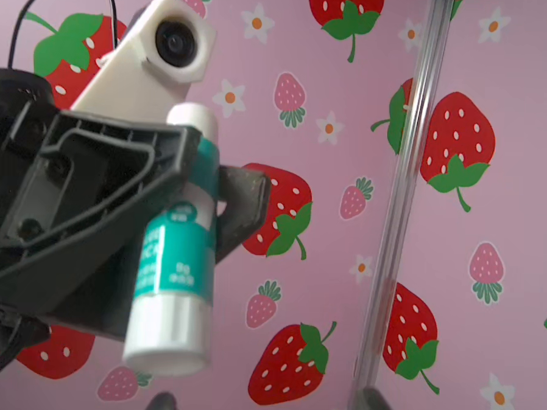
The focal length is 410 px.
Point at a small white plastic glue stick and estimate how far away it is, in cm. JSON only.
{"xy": [167, 338], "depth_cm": 8.6}
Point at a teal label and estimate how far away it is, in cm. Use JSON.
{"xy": [179, 234], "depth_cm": 10.6}
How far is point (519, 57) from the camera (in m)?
0.677
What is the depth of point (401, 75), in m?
0.827
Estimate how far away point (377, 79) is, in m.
0.809
